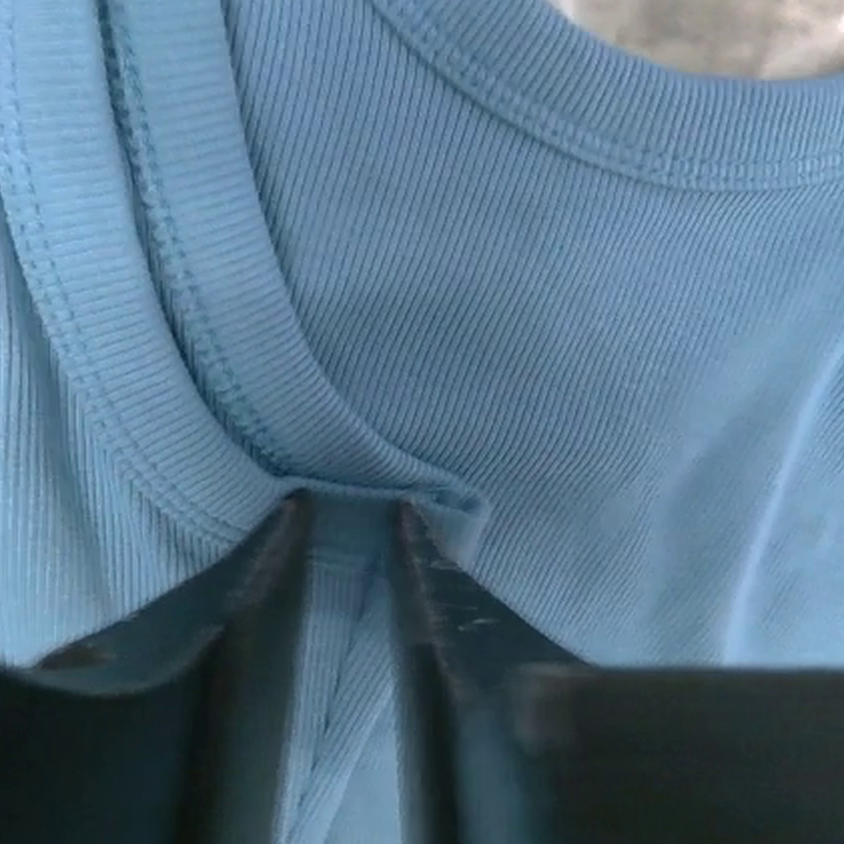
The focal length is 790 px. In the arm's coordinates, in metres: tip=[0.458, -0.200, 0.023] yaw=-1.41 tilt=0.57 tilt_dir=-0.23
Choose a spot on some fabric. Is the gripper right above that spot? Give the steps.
Fabric: pixel (325, 217)
Spot straight below the gripper: (336, 491)
Error right in the image ~ -0.001 m
Error up in the image ~ 0.053 m
Image right, in the arm's axes = (cos(yaw), sin(yaw)) = (cos(-1.41), sin(-1.41)) = (0.160, -0.987)
Image up, in the arm's axes = (-sin(yaw), cos(yaw)) = (0.987, 0.160)
Move = error right * image right + error up * image up = -0.001 * (0.160, -0.987) + 0.053 * (0.987, 0.160) = (0.052, 0.009) m
New position = tip + move = (0.458, -0.200) + (0.052, 0.009) = (0.510, -0.191) m
Distance to move = sqrt(0.052**2 + 0.009**2) = 0.053 m
Lined up (within 0.02 m)? 0.053 >= 0.02, so no
